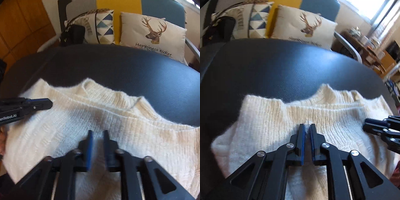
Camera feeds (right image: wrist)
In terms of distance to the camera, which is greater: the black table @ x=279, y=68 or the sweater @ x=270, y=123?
the black table
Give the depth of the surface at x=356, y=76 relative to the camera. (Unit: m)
0.283 m
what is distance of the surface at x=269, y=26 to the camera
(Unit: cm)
51.4 cm
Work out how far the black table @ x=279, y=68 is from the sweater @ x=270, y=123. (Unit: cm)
12.3 cm
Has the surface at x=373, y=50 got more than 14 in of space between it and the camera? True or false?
true
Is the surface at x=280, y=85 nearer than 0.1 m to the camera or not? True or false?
false
